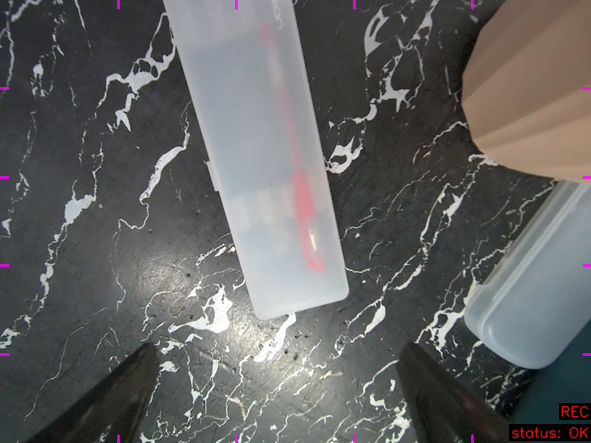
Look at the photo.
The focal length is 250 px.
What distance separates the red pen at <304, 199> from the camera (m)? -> It's 0.156 meters away.
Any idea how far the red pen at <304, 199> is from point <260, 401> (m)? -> ~0.172 meters
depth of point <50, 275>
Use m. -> Maybe 0.175 meters.
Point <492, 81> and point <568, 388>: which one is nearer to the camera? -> The nearer one is point <492, 81>.
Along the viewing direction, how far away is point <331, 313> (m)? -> Close to 0.202 meters.
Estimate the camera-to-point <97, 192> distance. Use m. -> The camera is 0.165 meters from point <97, 192>.
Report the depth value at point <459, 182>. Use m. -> Its depth is about 0.186 meters.
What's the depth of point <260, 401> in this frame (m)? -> 0.215 meters, roughly.
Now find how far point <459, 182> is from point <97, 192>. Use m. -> It's about 0.258 meters.
